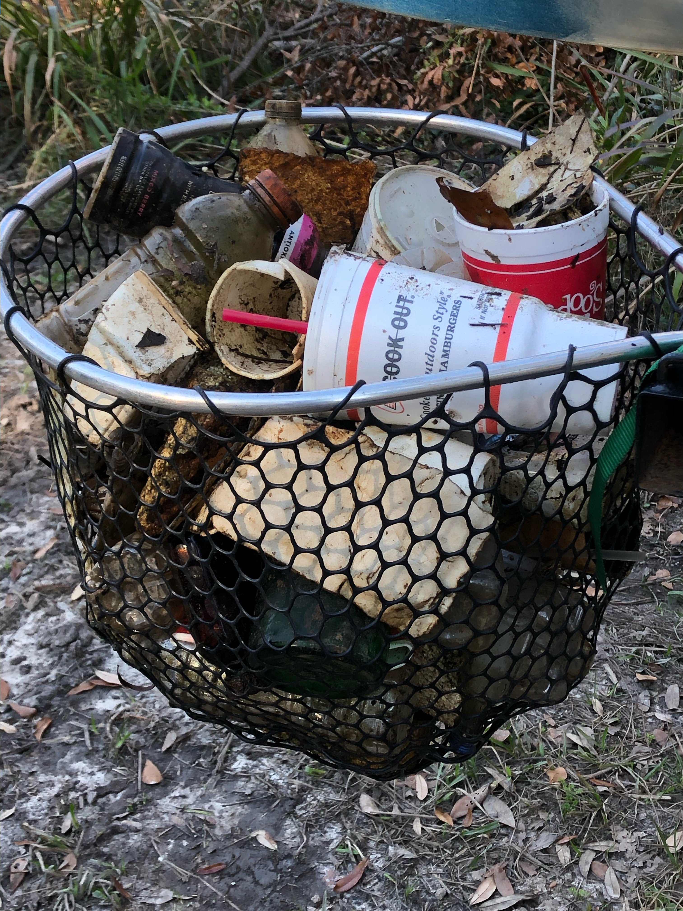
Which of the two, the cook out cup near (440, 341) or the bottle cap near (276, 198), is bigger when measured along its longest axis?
the cook out cup
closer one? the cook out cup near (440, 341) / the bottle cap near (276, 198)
the cook out cup
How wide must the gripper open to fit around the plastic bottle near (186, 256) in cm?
around 6.5 centimeters
